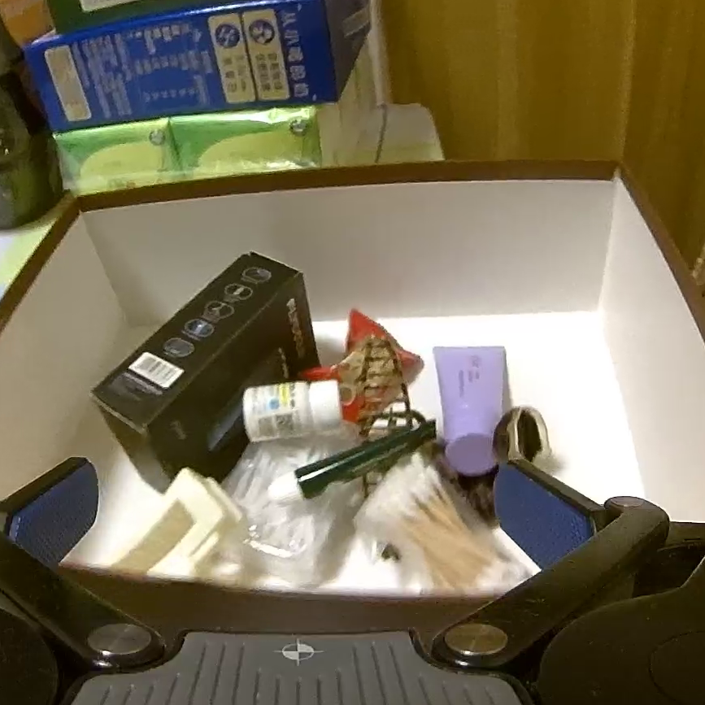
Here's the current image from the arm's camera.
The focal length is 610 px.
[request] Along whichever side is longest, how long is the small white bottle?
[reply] Roughly 4.9 cm
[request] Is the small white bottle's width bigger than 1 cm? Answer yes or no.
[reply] Yes
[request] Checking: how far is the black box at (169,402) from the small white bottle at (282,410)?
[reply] Roughly 5.6 cm
